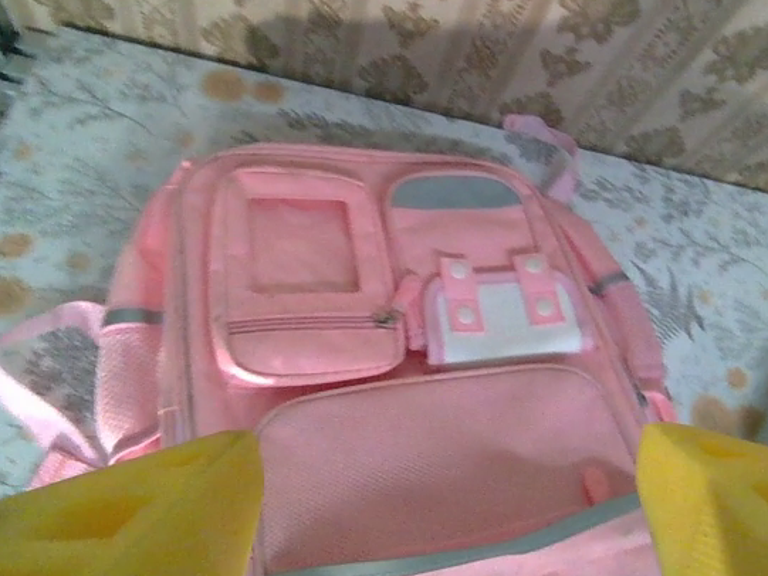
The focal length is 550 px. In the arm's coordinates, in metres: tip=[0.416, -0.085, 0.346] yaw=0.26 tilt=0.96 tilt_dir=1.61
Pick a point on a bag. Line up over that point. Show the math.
Bag: pixel (406, 334)
Spot straight below the gripper: (325, 505)
Gap right in the image ~ 0.047 m
Gap up in the image ~ 0.103 m
Image right, in the arm's axes = (cos(yaw), sin(yaw)) = (cos(0.26), sin(0.26)) = (0.966, 0.257)
Image up, in the arm's axes = (-sin(yaw), cos(yaw)) = (-0.257, 0.966)
Move = gap right * image right + gap up * image up = 0.047 * (0.966, 0.257) + 0.103 * (-0.257, 0.966) = (0.019, 0.112) m
Goal = tip + move = (0.416, -0.085) + (0.019, 0.112) = (0.435, 0.027) m
Distance to move = sqrt(0.019**2 + 0.112**2) = 0.114 m
Already lined up (within 0.02 m)? 0.114 >= 0.02, so no
